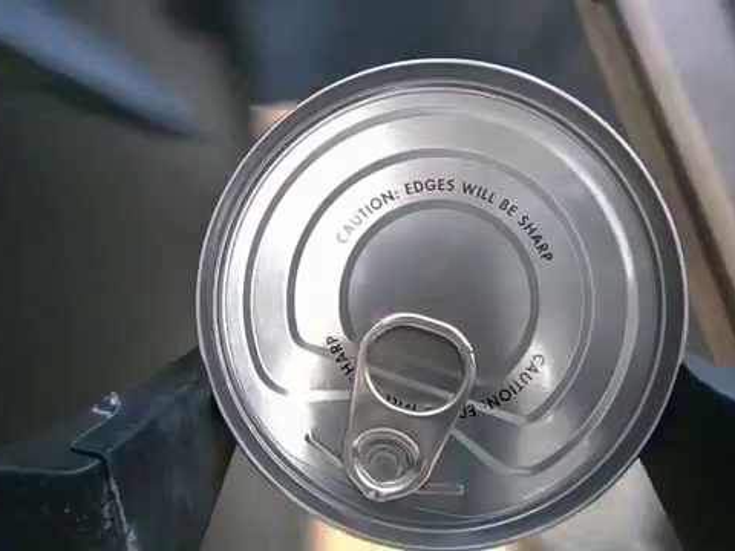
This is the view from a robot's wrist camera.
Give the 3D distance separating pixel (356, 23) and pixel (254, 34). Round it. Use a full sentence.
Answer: In the real scene, pixel (356, 23) and pixel (254, 34) are separated by 9 centimetres, point to point.
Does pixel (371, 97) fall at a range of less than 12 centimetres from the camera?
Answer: yes
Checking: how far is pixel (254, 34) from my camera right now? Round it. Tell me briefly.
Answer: The camera is separated from pixel (254, 34) by 43 centimetres.
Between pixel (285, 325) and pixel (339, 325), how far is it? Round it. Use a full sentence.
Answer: The actual distance between pixel (339, 325) and pixel (285, 325) is close to 1 centimetre.
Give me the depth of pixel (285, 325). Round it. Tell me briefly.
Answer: The camera depth at pixel (285, 325) is 9 centimetres.
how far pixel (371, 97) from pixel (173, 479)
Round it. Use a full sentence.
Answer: The direct distance between pixel (371, 97) and pixel (173, 479) works out to 7 centimetres.
